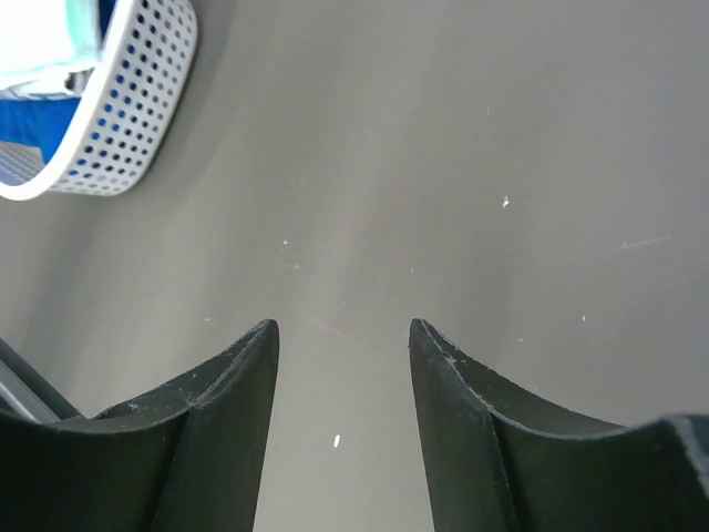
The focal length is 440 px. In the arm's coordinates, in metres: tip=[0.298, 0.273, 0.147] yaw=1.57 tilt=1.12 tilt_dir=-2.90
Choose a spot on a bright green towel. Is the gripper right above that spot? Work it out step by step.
Bright green towel: pixel (48, 36)
Spot straight below the gripper: (439, 339)
Gap right in the image ≈ -0.230 m
Gap up in the image ≈ 0.200 m
Image right, in the arm's axes = (cos(yaw), sin(yaw)) = (cos(1.57), sin(1.57)) = (0.001, 1.000)
Image up, in the arm's axes = (-sin(yaw), cos(yaw)) = (-1.000, 0.001)
Move = gap right × image right + gap up × image up = -0.230 × (0.001, 1.000) + 0.200 × (-1.000, 0.001) = (-0.200, -0.230) m
Target = tip + move = (0.298, 0.273) + (-0.200, -0.230) = (0.098, 0.043) m
Length of the move = √((-0.200)² + (-0.230)²) = 0.305 m
Lined up (within 0.02 m)? 0.305 ≥ 0.02, so no
